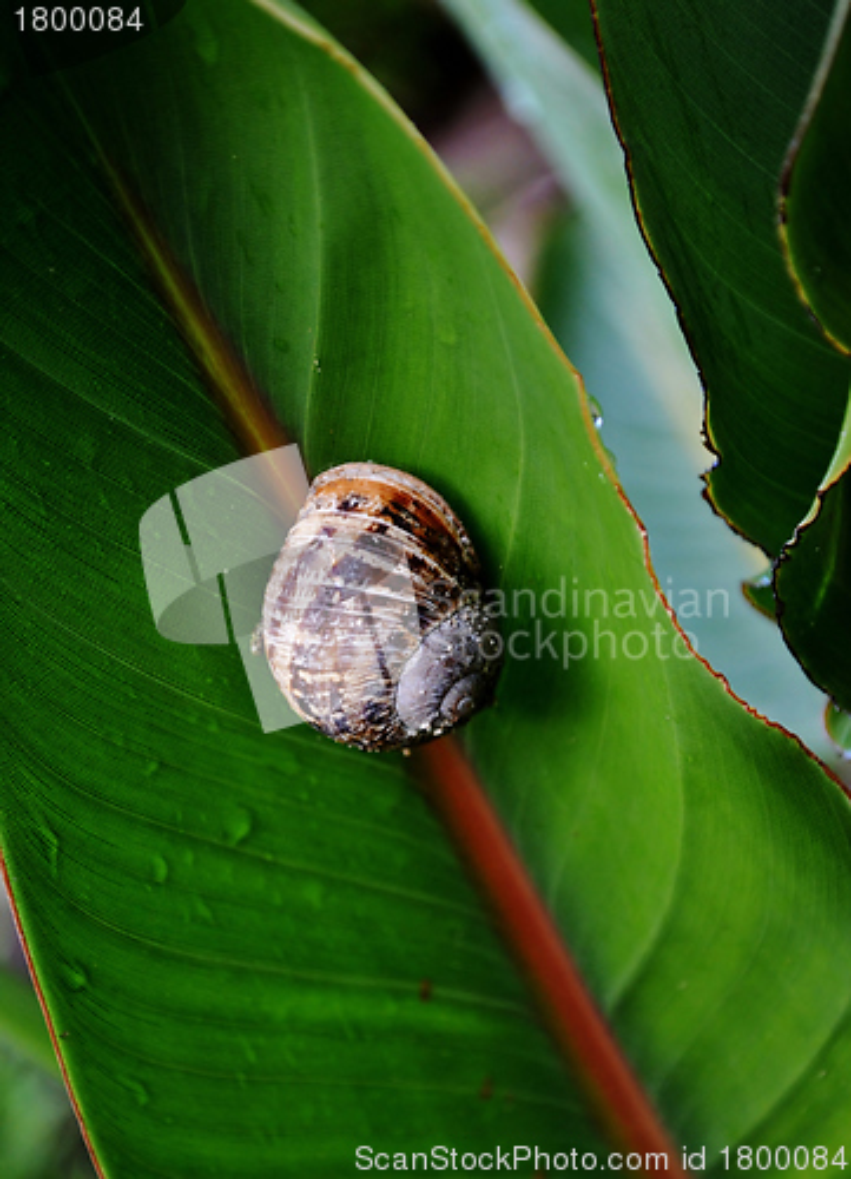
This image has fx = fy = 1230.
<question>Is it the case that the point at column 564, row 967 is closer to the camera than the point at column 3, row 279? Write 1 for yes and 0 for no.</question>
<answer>0</answer>
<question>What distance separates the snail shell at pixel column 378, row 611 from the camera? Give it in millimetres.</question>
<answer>It's 130 mm away.</answer>
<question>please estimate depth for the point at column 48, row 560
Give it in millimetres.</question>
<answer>Around 115 mm.</answer>
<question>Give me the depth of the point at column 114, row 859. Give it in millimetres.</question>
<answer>Looks like 119 mm.</answer>
